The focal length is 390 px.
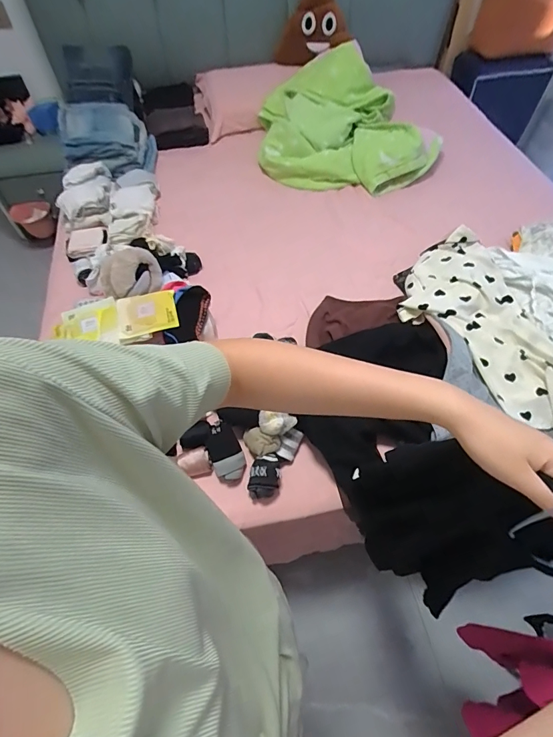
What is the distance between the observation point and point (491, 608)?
114.0 cm

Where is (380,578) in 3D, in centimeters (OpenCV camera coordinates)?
(36.2, 73.3, 136.9)

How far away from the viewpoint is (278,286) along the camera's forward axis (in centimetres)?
130.1

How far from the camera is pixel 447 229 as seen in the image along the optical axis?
1.18 m

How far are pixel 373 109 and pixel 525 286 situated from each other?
864 mm

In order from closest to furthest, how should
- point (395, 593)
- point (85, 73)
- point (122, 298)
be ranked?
point (122, 298), point (395, 593), point (85, 73)

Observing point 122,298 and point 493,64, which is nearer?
point 122,298

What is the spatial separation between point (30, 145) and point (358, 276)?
5.875 feet

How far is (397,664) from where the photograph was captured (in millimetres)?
1140

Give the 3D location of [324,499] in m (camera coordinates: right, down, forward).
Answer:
(0.105, 0.284, 0.854)

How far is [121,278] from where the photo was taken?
1005mm

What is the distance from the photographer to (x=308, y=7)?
61.84 inches

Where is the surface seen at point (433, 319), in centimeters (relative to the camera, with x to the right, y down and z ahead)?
(39.5, -12.4, 98.8)

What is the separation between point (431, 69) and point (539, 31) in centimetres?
47.6

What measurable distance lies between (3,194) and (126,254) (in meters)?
1.56

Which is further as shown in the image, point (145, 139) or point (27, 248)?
point (27, 248)

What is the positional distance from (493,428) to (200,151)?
5.764 ft

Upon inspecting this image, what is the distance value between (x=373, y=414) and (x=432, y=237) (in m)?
1.01

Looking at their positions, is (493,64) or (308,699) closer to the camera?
(308,699)

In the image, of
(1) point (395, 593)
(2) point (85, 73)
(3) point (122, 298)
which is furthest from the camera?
(2) point (85, 73)

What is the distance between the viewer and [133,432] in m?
0.26

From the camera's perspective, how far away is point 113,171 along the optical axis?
152.5 cm

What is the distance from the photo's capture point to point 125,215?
1.30m
